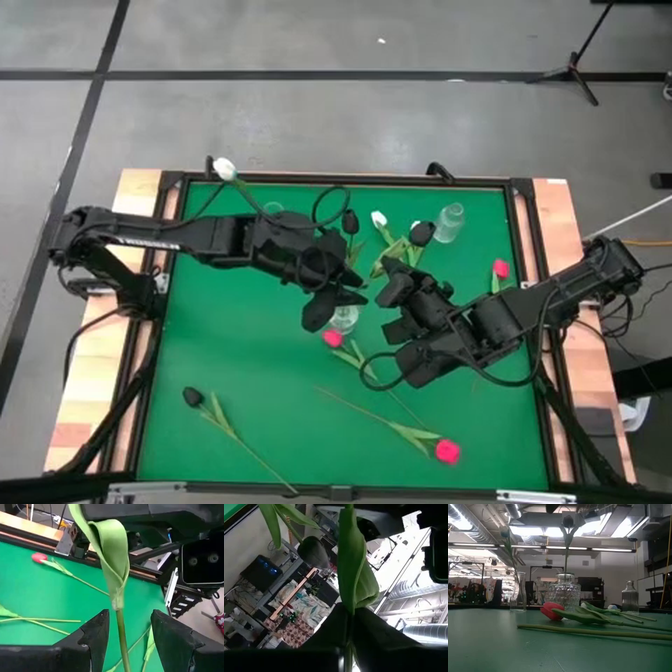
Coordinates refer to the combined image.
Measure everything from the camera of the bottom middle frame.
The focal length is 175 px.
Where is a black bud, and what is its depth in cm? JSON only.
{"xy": [312, 549], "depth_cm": 20.4}
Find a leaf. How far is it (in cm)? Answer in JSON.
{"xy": [351, 593], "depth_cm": 9.3}
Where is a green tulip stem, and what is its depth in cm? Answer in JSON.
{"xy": [348, 517], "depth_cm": 9.4}
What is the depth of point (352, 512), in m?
0.096
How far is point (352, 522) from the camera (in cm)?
9.3
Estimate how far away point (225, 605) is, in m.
2.821
